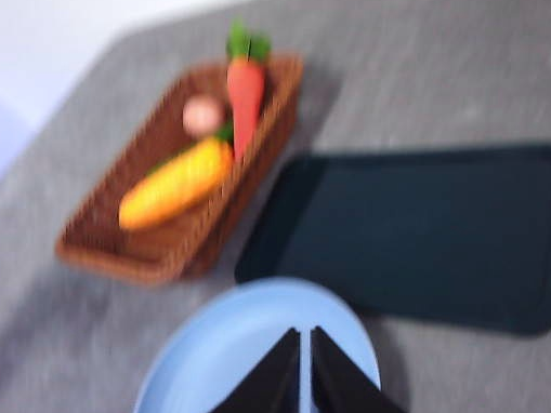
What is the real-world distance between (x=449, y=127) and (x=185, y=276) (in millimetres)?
273

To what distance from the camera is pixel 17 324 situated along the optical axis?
56.3 centimetres

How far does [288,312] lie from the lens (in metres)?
0.387

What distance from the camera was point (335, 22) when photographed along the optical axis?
63.3cm

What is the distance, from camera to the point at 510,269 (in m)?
0.325

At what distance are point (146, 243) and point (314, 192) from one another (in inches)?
7.73

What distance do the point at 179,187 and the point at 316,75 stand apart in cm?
21.7

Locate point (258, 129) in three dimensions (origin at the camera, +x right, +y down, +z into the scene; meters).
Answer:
(-0.016, -0.073, 0.463)

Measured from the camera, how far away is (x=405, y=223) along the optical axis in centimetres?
38.8

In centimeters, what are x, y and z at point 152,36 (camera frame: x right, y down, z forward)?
(-22.1, -30.7, 90.9)

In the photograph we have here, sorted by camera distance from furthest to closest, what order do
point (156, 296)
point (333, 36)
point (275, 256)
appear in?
point (333, 36) → point (156, 296) → point (275, 256)

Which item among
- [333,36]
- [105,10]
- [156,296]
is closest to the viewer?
[156,296]

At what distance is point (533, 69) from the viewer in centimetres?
42.5

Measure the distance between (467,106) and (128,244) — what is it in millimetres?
376

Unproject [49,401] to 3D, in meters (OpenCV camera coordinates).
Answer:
(-0.212, 0.184, 0.466)

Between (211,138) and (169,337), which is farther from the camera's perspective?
(211,138)

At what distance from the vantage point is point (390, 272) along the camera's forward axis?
0.368 meters

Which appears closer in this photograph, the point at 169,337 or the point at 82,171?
the point at 169,337

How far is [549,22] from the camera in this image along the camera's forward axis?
450mm

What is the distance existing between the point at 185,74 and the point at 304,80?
0.143 metres

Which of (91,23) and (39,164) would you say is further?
(91,23)

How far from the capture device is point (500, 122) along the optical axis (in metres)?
0.406

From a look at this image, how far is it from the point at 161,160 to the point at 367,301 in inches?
13.08
